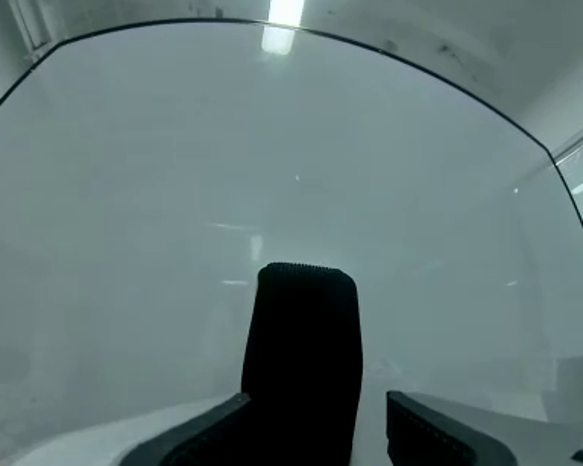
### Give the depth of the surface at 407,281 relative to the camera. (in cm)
I'd say 15 cm.

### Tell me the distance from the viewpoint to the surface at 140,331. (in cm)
It's roughly 11 cm from the lens.

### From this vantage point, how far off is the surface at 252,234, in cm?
About 15 cm.

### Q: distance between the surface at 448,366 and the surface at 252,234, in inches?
7 in

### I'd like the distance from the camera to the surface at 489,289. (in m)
About 0.16 m from the camera.

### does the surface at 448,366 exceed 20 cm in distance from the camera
No

